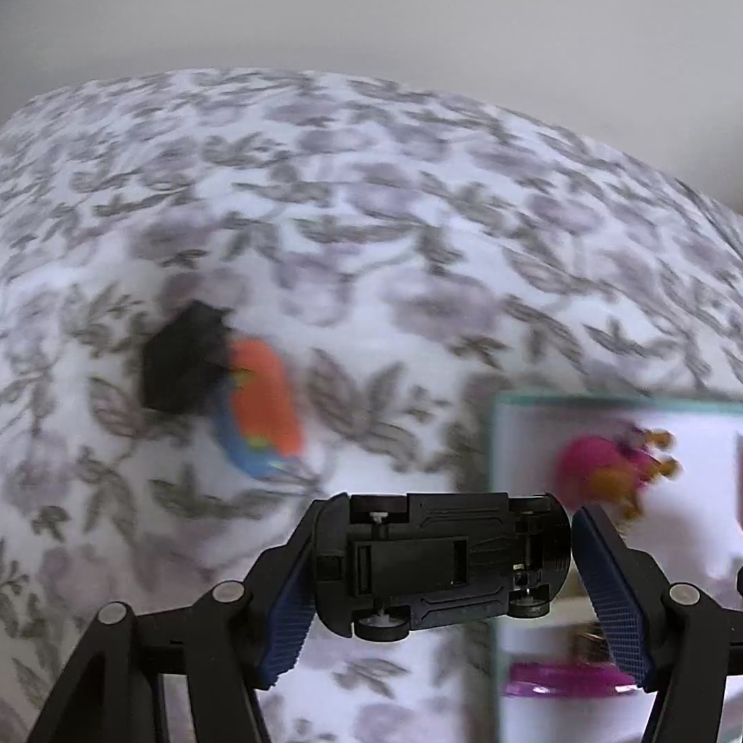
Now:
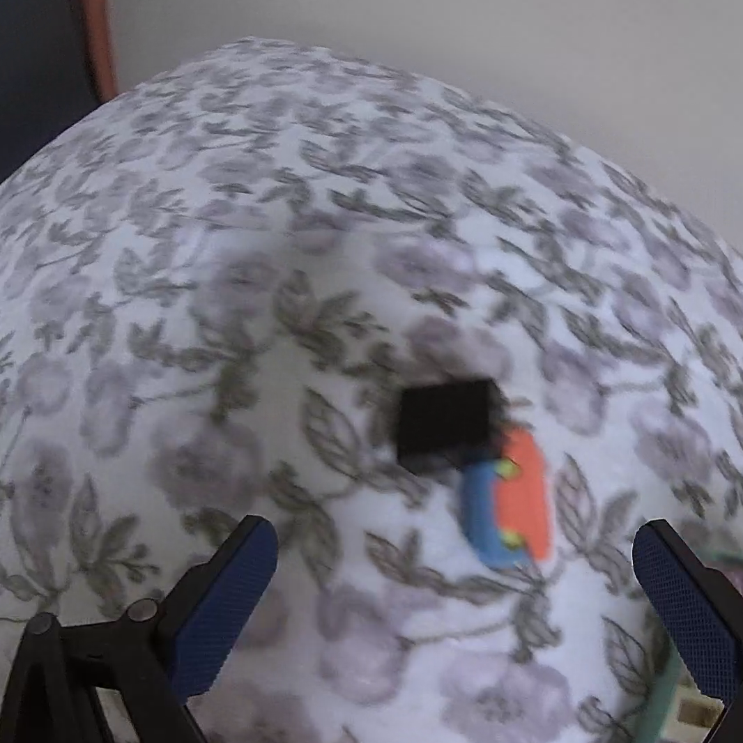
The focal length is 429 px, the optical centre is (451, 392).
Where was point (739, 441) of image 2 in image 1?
[527, 280]
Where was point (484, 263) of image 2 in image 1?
[219, 210]
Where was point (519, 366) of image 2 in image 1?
[256, 286]
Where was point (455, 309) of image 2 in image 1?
[195, 260]
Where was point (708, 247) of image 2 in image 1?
[472, 116]
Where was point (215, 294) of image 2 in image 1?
[19, 333]
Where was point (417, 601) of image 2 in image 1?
[206, 530]
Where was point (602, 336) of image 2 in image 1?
[339, 229]
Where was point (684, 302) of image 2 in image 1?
[440, 171]
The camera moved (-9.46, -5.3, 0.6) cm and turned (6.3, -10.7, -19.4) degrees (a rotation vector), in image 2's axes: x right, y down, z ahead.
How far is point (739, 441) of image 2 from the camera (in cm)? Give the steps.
Match in image 1: (527, 280)
Lens distortion: too large to triangulate
Depth ≈ 27.3 cm
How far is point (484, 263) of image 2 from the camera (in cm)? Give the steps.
Match in image 1: (219, 210)
Lens distortion: too large to triangulate
Depth ≈ 29.5 cm
